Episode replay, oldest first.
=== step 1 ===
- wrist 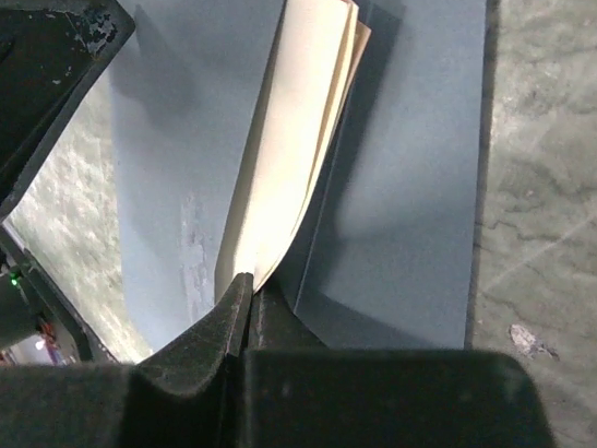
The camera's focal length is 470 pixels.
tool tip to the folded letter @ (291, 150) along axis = 1 cm.
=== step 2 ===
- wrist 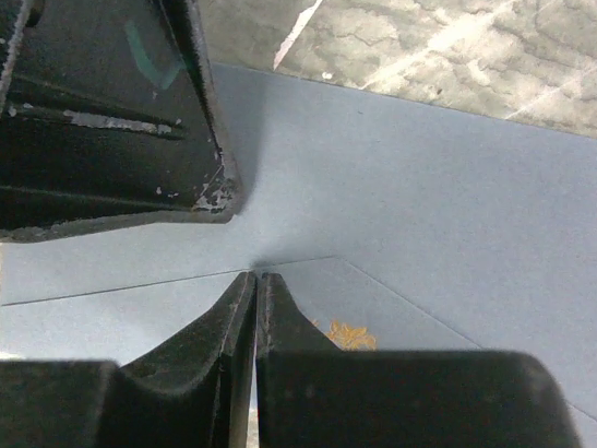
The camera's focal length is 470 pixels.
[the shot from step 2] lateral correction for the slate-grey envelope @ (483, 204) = Right.
